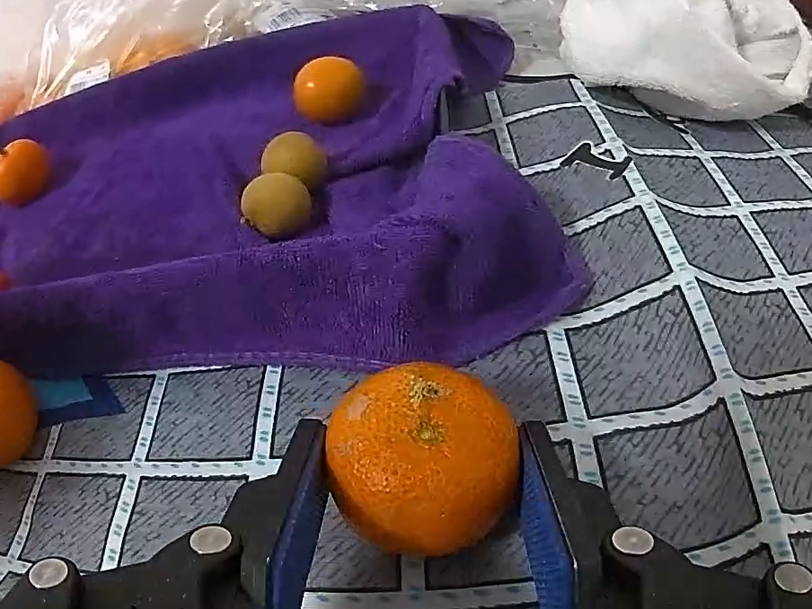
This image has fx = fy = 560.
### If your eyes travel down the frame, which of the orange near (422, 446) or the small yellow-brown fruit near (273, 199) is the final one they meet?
the orange

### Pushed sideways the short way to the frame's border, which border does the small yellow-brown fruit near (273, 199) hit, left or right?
left

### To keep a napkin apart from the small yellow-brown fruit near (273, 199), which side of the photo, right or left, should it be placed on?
right

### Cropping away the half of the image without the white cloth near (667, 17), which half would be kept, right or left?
right

